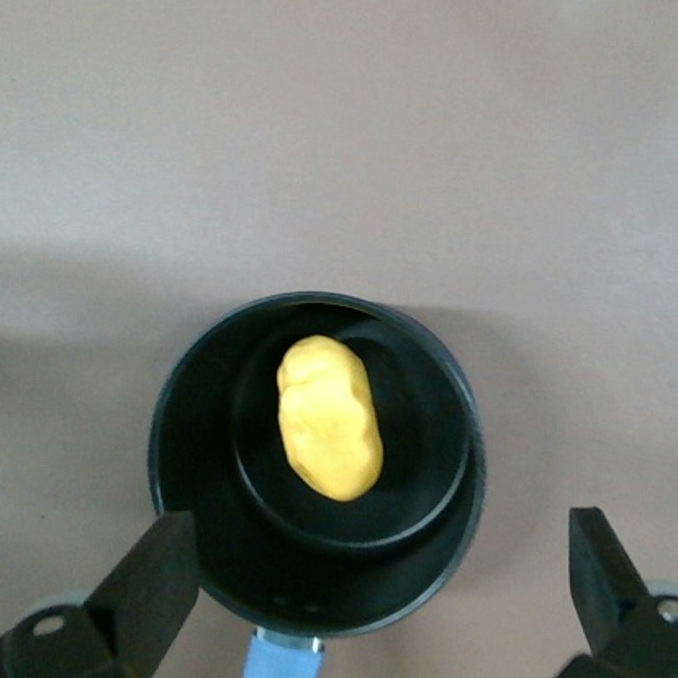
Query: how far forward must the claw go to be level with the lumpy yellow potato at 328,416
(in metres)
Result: 0.171 metres
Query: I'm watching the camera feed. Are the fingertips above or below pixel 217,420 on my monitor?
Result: Below
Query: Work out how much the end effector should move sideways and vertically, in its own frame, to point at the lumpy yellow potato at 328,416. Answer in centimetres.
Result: Left 3.9 centimetres, down 2.8 centimetres
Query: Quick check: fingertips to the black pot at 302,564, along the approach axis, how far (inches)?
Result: 7.4 inches
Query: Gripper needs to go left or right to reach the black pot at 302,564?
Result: Left
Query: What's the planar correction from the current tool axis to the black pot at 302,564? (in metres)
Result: Left 0.058 metres, down 0.122 metres
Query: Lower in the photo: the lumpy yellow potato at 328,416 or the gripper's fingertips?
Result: The gripper's fingertips
